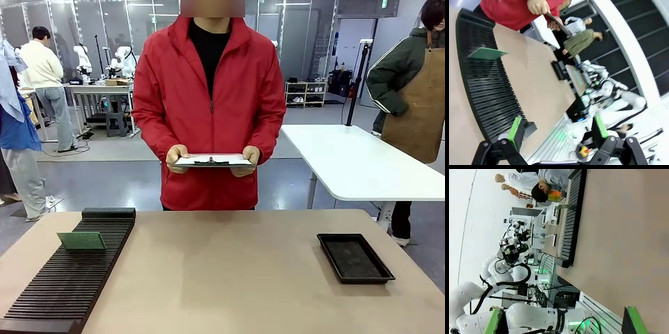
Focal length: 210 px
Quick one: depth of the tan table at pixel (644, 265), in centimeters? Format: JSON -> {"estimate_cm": 40}
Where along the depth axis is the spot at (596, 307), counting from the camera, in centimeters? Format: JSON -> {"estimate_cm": 94}
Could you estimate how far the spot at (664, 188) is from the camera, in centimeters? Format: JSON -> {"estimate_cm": 36}
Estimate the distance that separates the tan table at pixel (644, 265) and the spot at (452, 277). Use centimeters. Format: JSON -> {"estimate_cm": 524}
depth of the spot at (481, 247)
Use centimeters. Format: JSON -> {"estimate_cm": 485}
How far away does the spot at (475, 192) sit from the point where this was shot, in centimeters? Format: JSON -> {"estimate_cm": 468}
